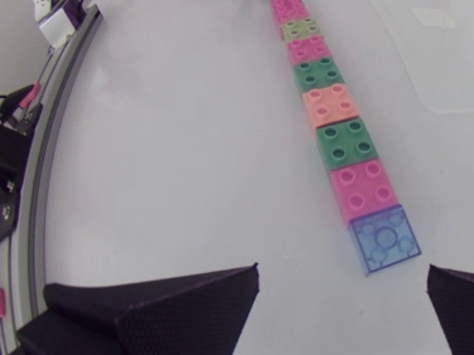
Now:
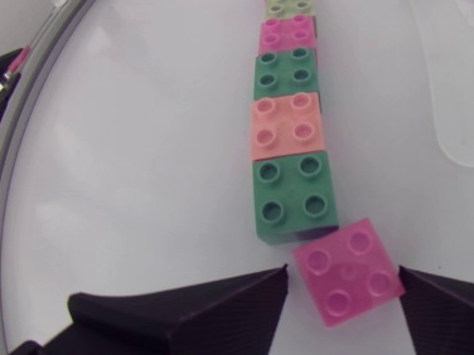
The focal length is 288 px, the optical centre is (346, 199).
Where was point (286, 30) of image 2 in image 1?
[309, 47]
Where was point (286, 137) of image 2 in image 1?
[336, 110]
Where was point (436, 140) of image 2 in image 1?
[421, 103]
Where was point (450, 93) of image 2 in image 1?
[423, 74]
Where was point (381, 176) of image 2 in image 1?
[394, 128]
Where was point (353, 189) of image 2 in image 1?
[379, 138]
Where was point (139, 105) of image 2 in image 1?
[194, 113]
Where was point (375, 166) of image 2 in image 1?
[388, 123]
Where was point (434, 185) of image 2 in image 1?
[427, 129]
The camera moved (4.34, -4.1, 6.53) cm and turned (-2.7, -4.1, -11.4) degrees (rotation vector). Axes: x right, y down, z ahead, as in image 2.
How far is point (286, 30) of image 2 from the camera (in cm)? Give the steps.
Same point in image 1: (309, 47)
Lens distortion: too large to triangulate
Depth by eye ≈ 14.0 cm
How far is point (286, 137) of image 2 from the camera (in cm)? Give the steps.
Same point in image 1: (336, 110)
Lens distortion: small
Without the rotation = (336, 110) rotated by (2.7, 4.1, 11.4) degrees = (376, 97)
Shift in x = 376 - 286 = 90 px
Pixels from centre = 376 - 346 = 30 px
Depth = (focal length × move right - pixels from centre × move ahead) / shift = (288 × 4.34 - 30 × 6.53) / 90 = (1249.92 - 195.9) / 90 = 1054.02 / 90 = 11.7 cm
